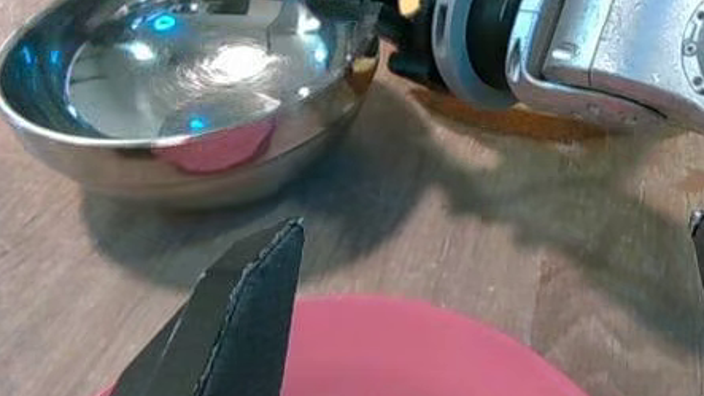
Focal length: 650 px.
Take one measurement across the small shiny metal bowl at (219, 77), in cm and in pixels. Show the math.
Physical span ≈ 16.2 cm
Edge pixels: (0, 109), (376, 55)
Span in pixels = √((376 - 0)² + (109 - 55)²) = 380 px
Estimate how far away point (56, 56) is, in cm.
32.9
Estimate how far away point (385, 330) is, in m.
0.230
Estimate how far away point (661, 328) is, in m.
0.260
